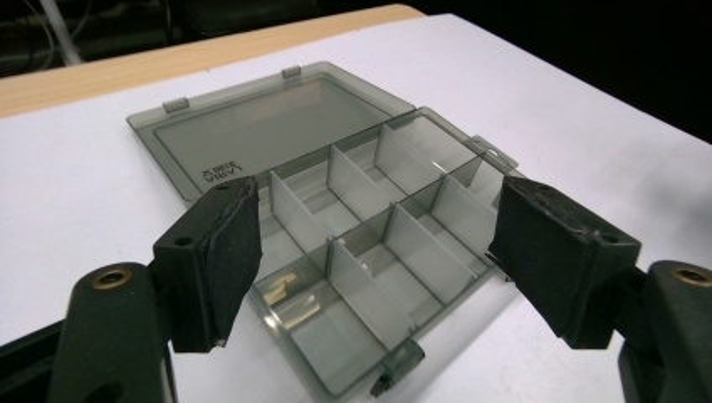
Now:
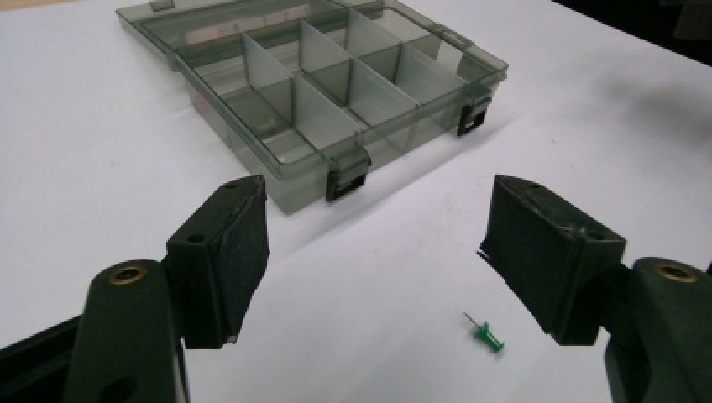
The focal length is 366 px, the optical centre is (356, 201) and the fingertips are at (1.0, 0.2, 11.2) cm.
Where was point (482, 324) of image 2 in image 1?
out of view
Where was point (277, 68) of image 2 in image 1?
[311, 220]
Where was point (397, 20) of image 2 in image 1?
[431, 130]
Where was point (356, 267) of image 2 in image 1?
out of view
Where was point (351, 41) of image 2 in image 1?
[386, 168]
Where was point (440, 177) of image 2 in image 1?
[493, 342]
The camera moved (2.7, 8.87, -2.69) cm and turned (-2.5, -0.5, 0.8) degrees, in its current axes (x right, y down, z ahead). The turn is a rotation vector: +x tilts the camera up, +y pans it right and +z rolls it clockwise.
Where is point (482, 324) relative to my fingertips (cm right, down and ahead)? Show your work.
Match in image 1: out of view, so can't triangulate
Depth ≈ 18.0 cm
Right of the camera = (x − centre x) × depth ÷ focal length = (482 − 356) × 18.0 ÷ 366 = 6.2 cm
Down from the camera = (y − centre y) × depth ÷ focal length = (324 − 201) × 18.0 ÷ 366 = 6.0 cm
Offset = (right, down, depth) − fingertips = (6.2, 6.0, 18.0) − (1.0, 0.2, 11.2) = (5.2, 5.8, 6.8) cm
Between the fingers? no
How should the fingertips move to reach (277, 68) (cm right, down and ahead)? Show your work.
Match in image 1: (311, 220)
Lens distortion: small
With the camera's turn undone = (311, 220) rotated by (2.5, 0.5, -0.8) degrees = (314, 205)
Parallax in y = 205 − 68 = 137 px
Pixels from centre = 205 − 201 = 4 px
Depth = (focal length × move down − pixels from centre × move ahead) ÷ parallax = (366 × 8.87 − 4 × (-2.69)) ÷ 137 = (3246.42 − (-10.76)) ÷ 137 = 3257.18 ÷ 137 = 23.8 cm
Right of the camera ≈ -5.1 cm
Down from the camera ≈ -8.8 cm
Offset = (right, down, depth) − fingertips = (-5.1, -8.8, 23.8) − (1.0, 0.2, 11.2) = (-6.1, -9.0, 12.6) cm
Between the fingers? no
